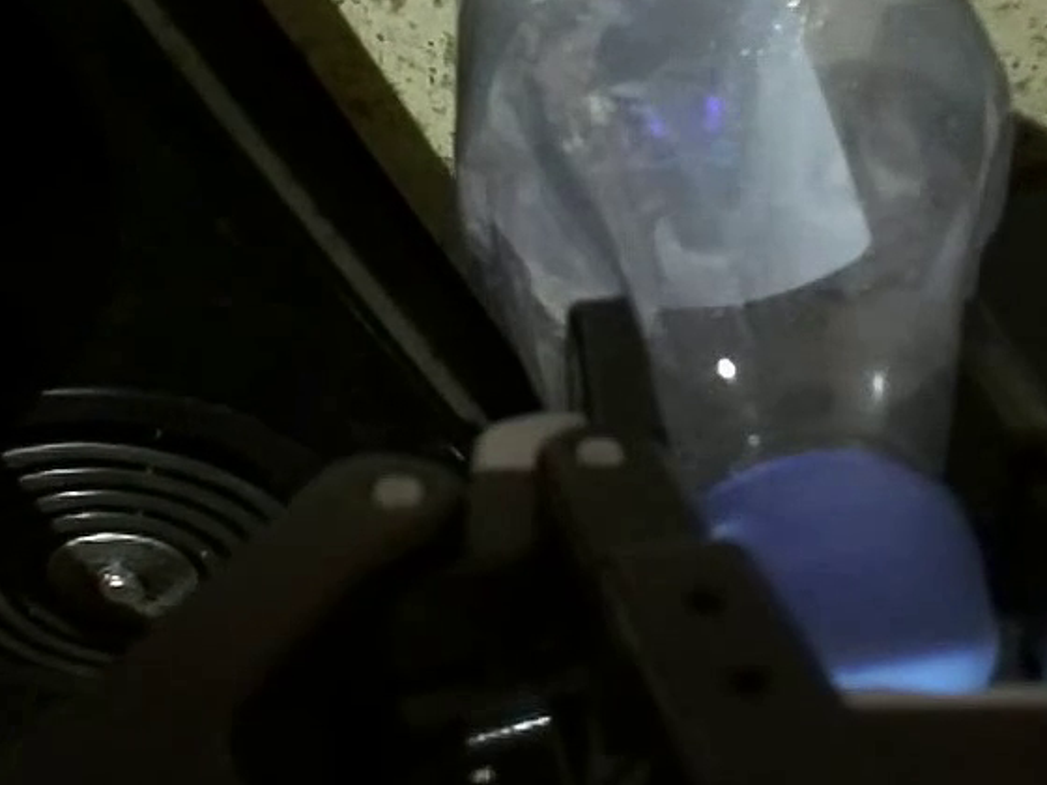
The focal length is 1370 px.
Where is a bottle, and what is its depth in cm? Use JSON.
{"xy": [733, 124], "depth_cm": 16.5}
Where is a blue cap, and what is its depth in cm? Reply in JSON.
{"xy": [851, 529], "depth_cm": 13.7}
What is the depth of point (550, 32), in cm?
17.6
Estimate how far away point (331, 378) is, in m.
0.438
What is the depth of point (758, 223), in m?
0.160
